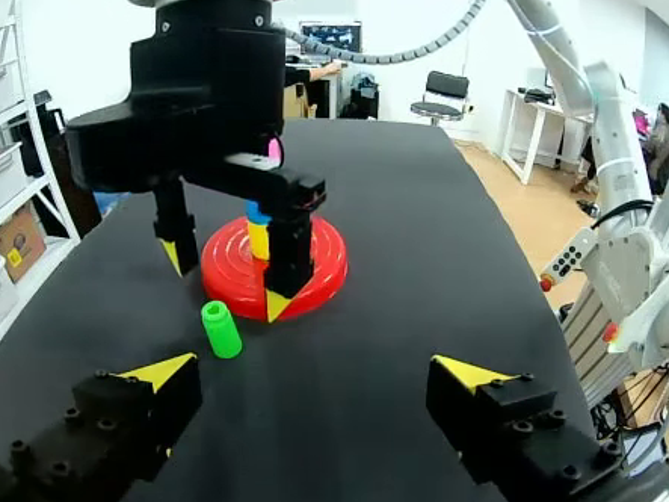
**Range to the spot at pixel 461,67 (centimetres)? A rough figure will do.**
roughly 274 centimetres

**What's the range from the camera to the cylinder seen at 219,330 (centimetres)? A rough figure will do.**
roughly 25 centimetres

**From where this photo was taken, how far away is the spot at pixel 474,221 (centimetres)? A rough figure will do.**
roughly 47 centimetres

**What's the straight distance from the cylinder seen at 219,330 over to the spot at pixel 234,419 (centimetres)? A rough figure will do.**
roughly 8 centimetres

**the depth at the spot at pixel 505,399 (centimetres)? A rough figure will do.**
roughly 6 centimetres

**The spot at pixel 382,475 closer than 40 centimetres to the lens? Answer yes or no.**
yes

